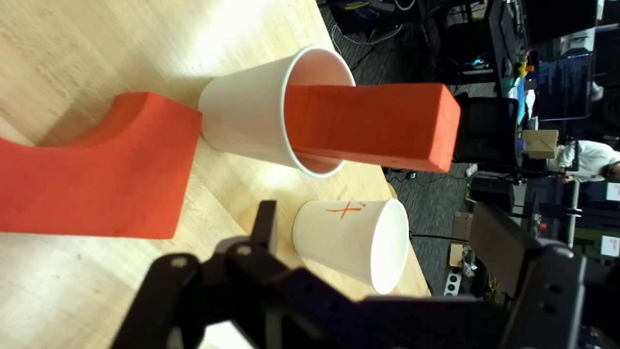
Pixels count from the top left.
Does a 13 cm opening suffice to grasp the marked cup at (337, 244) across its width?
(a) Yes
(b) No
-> (a)
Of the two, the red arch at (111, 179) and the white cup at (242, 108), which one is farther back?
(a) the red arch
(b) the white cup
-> (b)
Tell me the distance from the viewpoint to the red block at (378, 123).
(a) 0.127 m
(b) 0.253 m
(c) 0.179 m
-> (c)
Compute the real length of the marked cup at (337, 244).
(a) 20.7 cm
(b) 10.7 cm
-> (b)
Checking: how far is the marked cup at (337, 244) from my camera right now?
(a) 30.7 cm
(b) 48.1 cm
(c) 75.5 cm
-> (a)
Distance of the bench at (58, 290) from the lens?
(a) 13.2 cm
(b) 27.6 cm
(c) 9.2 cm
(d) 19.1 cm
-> (d)
